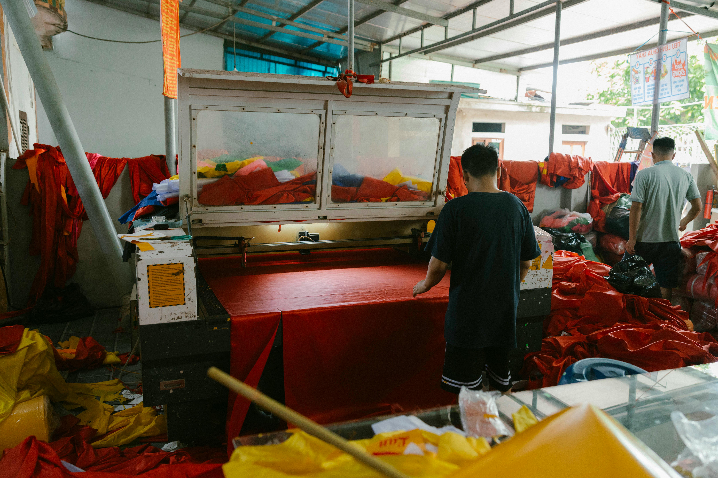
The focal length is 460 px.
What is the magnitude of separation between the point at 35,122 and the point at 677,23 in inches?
436

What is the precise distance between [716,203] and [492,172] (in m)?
5.89

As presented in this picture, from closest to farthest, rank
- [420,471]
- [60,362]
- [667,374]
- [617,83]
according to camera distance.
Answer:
[420,471], [667,374], [60,362], [617,83]

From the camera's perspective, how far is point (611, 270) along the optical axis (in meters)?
4.07

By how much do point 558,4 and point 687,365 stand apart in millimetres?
5278

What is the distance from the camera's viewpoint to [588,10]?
23.9ft

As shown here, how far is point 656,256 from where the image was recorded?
4246 mm

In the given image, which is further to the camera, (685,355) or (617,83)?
(617,83)

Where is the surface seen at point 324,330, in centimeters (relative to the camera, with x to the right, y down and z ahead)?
(-18, 48, 244)

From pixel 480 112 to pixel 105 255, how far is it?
10.5 metres

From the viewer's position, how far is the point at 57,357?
11.7ft

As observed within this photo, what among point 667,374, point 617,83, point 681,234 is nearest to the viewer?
point 667,374

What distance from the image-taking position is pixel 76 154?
412 centimetres

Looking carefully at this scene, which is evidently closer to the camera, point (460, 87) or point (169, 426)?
point (169, 426)

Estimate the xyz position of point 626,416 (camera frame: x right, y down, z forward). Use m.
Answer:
(0.77, 0.51, 1.33)

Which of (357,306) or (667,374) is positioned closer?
(667,374)

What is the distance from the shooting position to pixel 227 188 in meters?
3.12

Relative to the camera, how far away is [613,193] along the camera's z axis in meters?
6.96

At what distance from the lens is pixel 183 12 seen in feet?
31.0

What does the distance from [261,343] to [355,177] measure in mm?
1557

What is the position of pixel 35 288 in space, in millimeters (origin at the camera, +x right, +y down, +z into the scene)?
(-3664, 566, 5254)

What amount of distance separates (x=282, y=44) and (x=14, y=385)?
10.7 metres

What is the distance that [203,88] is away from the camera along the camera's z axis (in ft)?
9.25
